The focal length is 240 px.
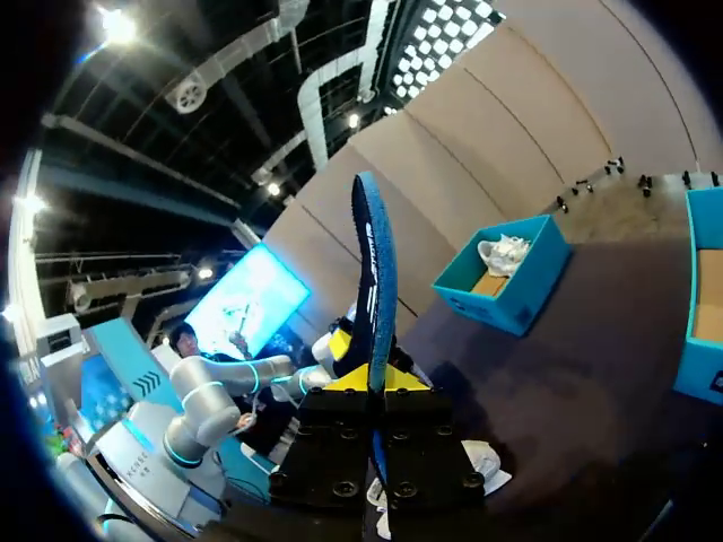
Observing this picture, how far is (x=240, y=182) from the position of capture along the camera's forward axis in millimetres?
4751

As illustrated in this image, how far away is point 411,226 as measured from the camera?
6.370 feet

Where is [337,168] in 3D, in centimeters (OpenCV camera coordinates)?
(-34.1, -92.5, 184.7)

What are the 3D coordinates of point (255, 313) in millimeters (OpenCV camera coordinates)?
(-992, 289, 1749)

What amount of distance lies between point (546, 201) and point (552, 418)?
2496 millimetres

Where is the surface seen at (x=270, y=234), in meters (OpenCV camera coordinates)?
(-0.978, -0.400, 1.999)

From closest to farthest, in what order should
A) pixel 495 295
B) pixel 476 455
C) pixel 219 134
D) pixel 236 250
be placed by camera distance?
pixel 476 455, pixel 495 295, pixel 219 134, pixel 236 250

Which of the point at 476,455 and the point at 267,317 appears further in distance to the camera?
the point at 267,317

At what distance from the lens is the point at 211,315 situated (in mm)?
1558

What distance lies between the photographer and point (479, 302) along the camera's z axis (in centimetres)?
54.9

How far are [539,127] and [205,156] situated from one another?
523.5cm

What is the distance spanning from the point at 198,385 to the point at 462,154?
2.518m

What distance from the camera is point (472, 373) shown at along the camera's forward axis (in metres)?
0.539

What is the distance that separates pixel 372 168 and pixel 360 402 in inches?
77.85

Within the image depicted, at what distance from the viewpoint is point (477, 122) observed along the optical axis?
1.792m

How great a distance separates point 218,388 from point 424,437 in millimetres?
525

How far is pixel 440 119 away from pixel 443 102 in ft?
0.627

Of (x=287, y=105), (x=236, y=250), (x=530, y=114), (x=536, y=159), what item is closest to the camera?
(x=530, y=114)

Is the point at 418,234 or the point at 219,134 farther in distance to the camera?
the point at 219,134

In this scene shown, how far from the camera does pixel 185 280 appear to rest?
14.976 feet

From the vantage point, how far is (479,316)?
0.644 meters

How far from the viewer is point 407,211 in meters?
1.907

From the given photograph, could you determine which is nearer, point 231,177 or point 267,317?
point 267,317
